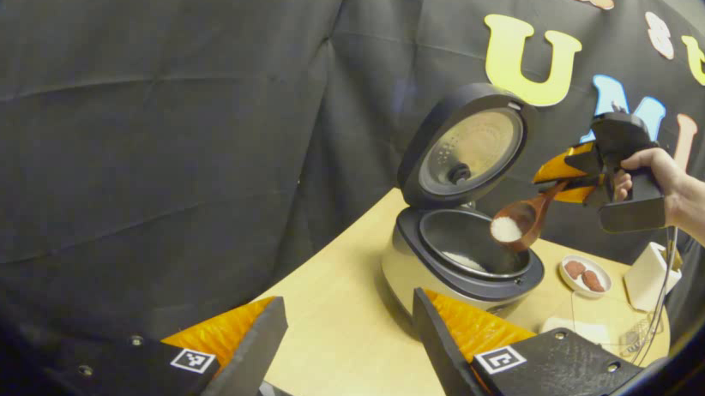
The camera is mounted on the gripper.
which is nearer, the spot at (539, 91) or the spot at (401, 340)
The spot at (401, 340)
What's the distance from my viewpoint to the rice cooker @ (438, 280)?
Roughly 36.2 centimeters
Any idea how far the rice cooker @ (438, 280) is from the spot at (370, 276)?
Roughly 20.5 centimeters
How far away from the viewer does the table @ (350, 357) sit?
Roughly 35.4 centimeters
